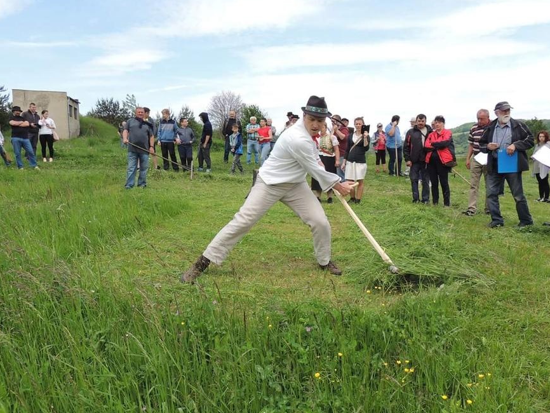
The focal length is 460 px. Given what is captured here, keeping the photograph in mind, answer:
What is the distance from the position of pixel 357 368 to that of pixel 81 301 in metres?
1.99

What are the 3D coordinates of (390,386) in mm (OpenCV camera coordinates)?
(648, 1012, 2601)

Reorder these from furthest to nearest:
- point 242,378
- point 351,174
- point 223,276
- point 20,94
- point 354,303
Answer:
point 20,94, point 351,174, point 223,276, point 354,303, point 242,378

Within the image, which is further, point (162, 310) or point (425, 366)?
point (162, 310)

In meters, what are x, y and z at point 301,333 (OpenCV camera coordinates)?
(0.17, 0.83, 3.05)

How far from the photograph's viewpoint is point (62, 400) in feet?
7.91

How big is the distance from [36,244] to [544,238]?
638 cm

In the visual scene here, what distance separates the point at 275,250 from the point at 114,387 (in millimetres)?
3507

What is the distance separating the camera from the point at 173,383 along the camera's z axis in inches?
103

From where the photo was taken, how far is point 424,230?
19.7 feet

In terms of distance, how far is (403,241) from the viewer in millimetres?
5711

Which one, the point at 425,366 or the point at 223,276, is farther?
the point at 223,276

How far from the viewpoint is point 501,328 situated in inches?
135

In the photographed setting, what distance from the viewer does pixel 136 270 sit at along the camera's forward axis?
15.5 feet

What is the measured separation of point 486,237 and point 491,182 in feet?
5.10

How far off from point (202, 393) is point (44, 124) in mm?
14329

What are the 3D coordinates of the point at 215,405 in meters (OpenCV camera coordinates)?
(-0.31, 1.04, 2.42)

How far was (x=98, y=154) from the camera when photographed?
17.4 m

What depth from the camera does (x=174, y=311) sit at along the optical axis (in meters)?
3.32

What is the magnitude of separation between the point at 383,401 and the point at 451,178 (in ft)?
52.3

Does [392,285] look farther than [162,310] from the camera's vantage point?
Yes

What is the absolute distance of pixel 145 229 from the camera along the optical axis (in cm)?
661

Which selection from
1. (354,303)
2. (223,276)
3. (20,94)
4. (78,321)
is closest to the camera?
(78,321)
